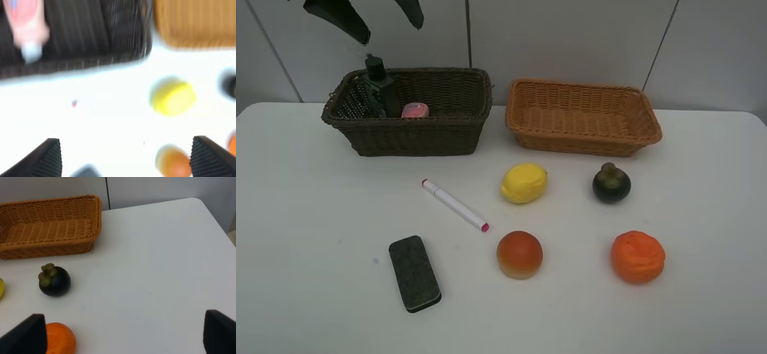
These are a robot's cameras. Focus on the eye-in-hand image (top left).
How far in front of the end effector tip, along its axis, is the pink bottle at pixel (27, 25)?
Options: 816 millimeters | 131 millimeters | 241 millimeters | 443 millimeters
241 millimeters
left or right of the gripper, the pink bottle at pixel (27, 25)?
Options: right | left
left
